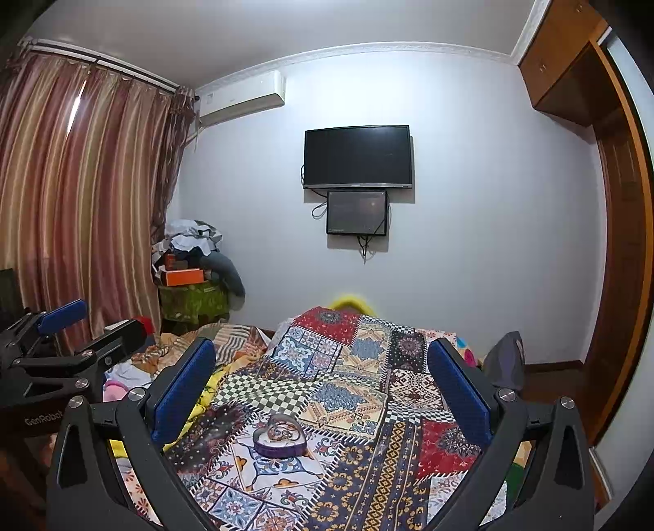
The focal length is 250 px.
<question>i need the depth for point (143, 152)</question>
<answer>5.3 ft</answer>
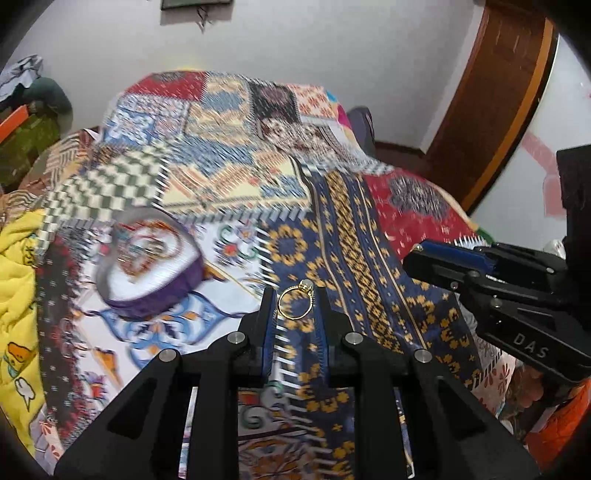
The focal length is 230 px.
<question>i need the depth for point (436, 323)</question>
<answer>0.6 ft</answer>
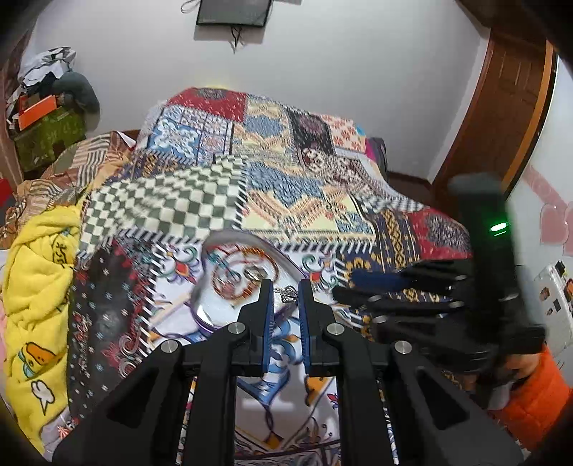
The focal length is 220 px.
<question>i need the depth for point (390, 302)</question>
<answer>0.5 ft</answer>
